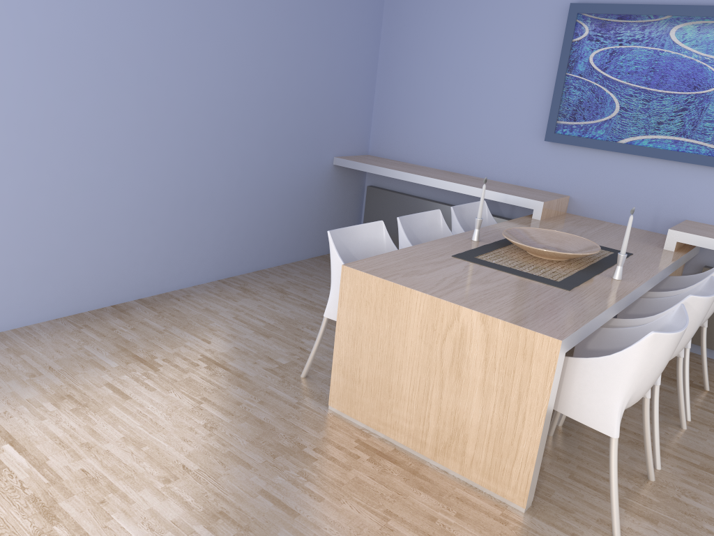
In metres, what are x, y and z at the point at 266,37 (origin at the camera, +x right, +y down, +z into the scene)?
(-0.62, -1.57, 4.21)

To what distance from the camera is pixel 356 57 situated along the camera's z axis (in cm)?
497

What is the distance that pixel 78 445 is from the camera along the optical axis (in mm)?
2472

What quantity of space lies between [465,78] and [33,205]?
313 cm

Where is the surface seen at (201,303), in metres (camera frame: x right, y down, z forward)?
(-1.01, 0.23, 4.01)

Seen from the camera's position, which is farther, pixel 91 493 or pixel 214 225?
pixel 214 225

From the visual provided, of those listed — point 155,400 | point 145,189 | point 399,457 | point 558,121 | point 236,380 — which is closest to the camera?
point 399,457

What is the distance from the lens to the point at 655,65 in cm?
384

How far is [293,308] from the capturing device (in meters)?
4.10

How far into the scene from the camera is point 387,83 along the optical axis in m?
5.18

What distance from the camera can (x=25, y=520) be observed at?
2060 millimetres

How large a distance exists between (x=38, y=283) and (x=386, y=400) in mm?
2097

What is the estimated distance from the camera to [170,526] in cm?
210

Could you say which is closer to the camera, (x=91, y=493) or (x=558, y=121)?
(x=91, y=493)

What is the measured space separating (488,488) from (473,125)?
10.0ft

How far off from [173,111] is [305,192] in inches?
54.0

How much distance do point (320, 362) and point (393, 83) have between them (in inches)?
108

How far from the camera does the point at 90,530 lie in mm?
2050

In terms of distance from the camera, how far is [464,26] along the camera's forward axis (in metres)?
4.65

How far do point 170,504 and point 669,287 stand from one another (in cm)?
290

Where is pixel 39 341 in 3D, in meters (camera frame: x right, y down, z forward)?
(-1.69, 0.39, 3.28)

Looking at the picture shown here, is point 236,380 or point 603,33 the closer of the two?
point 236,380

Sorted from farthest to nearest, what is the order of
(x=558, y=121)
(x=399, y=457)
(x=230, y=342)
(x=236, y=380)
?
1. (x=558, y=121)
2. (x=230, y=342)
3. (x=236, y=380)
4. (x=399, y=457)
